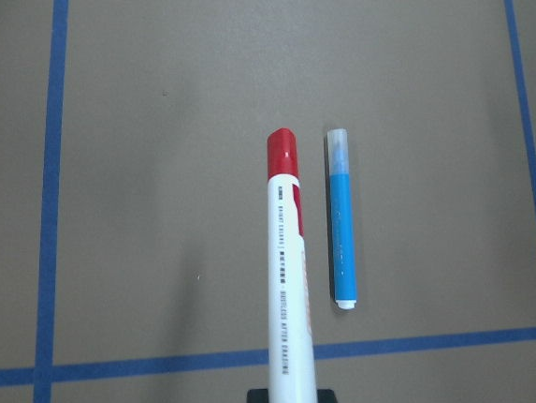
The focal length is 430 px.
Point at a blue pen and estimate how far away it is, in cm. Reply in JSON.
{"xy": [340, 210], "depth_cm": 32.3}
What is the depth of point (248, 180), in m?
0.32
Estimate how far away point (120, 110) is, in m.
0.31
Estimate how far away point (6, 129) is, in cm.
29.0
